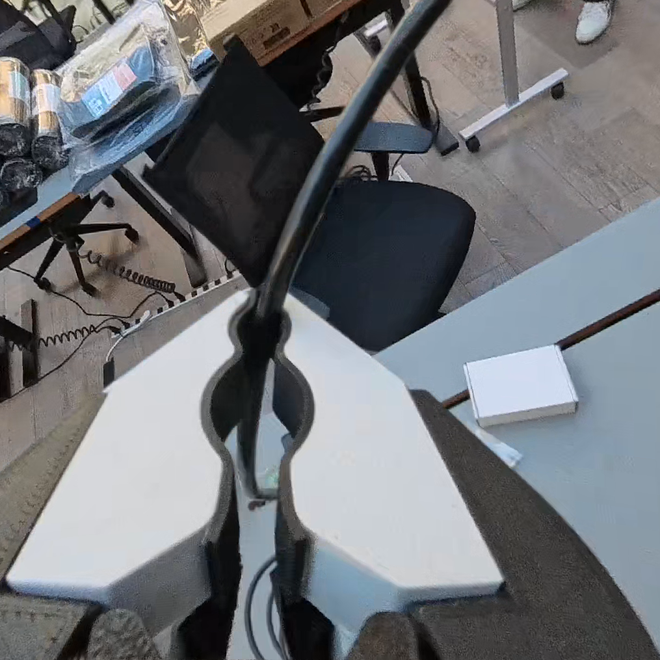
[request] Which is farther from the spot the photo was taken from, pixel (513,547) or the black office chair near (378,250)?
A. pixel (513,547)
B. the black office chair near (378,250)
[reply] B
[request] Can you tell how far the small white box near (520,385) is from the camera?
A. 0.93 m
B. 0.60 m
[reply] A
[request] Please report the distance between the lens and pixel (637,36).
A. 0.46 m
B. 0.21 m
C. 2.20 m
D. 1.01 m
[reply] C
[request] Distance from the black office chair near (378,250) to the small white box near (520,385)?
A. 0.69 m
B. 1.29 m
[reply] A
[request] Identify the one closer to the camera: pixel (646,575) or pixel (544,102).
A. pixel (544,102)
B. pixel (646,575)
[reply] B
